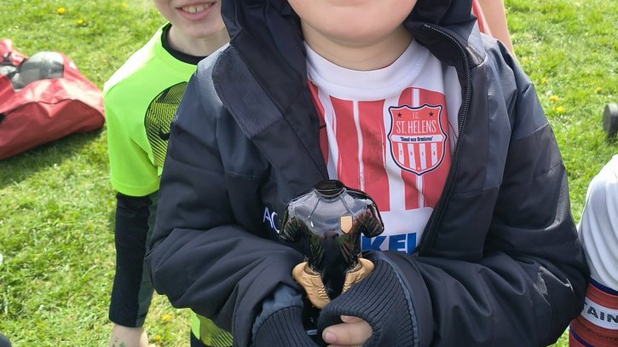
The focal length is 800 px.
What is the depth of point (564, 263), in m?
0.684
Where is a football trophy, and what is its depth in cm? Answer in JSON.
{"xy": [332, 262], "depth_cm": 59.3}
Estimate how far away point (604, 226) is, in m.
0.678
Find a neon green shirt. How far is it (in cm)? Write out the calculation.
Position in the image: (147, 132)
Edge pixels: (135, 52), (203, 341)
Size in the image = sqrt((203 - 135)**2 + (341 - 52)**2) = 297 px
Real size ~ 33.1 cm
Distance from the camera = focal length * real size / size in the image = 800 * 33.1 / 297 = 89.2 cm
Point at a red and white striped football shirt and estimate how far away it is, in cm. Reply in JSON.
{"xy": [405, 189], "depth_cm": 69.4}
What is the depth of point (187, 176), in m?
0.686
